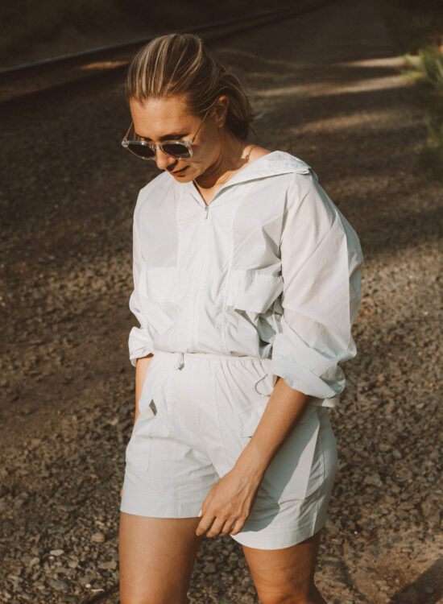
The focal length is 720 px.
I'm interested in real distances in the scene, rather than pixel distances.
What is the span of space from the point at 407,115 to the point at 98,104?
5445 mm

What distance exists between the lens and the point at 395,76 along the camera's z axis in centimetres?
1658

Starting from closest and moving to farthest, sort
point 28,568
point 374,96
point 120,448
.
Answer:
1. point 28,568
2. point 120,448
3. point 374,96

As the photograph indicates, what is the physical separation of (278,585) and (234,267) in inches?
31.7

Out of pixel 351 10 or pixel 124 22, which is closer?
pixel 124 22

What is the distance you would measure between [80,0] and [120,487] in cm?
2673

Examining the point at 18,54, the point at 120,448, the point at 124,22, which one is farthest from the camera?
the point at 124,22

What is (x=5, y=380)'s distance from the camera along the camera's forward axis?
4.71 meters

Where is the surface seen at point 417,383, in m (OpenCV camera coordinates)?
(1.26, 0.52, 4.58)

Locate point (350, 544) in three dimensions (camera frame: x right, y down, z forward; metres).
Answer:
(0.58, 1.09, 3.20)

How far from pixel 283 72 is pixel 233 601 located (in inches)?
659

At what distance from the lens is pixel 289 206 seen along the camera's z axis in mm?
1672

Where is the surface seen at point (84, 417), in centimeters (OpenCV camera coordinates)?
(-81, 68, 422)

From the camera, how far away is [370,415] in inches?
167

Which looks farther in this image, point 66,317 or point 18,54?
point 18,54

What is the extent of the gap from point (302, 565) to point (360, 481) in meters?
1.92

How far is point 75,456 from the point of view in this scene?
152 inches

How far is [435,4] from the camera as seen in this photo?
34531mm

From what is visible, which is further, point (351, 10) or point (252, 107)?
point (351, 10)

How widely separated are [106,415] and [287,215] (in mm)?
2841

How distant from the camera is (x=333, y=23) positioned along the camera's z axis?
3500 cm

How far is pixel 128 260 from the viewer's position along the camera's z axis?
660 centimetres

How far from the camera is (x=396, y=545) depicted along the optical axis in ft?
10.4
